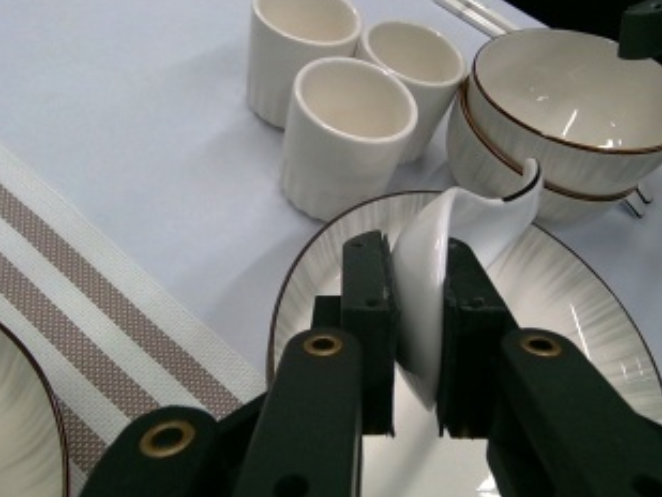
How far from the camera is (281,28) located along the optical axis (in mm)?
290

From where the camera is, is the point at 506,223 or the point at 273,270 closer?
the point at 506,223

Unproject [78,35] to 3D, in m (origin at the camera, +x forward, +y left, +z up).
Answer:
(0.314, 0.165, 0.140)

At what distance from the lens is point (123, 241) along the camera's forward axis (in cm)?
23.7

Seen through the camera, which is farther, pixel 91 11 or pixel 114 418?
pixel 91 11

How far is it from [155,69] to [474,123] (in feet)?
0.686

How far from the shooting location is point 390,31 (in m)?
0.280

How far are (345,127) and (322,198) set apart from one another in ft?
0.161

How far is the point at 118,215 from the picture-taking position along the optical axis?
244 mm

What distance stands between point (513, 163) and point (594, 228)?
125 mm

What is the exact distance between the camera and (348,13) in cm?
27.7

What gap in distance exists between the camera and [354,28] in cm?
26.8

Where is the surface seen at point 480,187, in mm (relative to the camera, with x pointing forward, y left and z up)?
(253, -83, 34)

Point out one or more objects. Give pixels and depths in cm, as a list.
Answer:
- white ceramic spoon (465,217): 10.6 cm
- large white plate (575,300): 23.7 cm

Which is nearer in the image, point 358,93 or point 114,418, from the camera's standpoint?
point 114,418

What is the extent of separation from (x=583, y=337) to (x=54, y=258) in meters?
0.262

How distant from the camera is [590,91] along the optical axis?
27.4cm

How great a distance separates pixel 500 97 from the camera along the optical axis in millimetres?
279
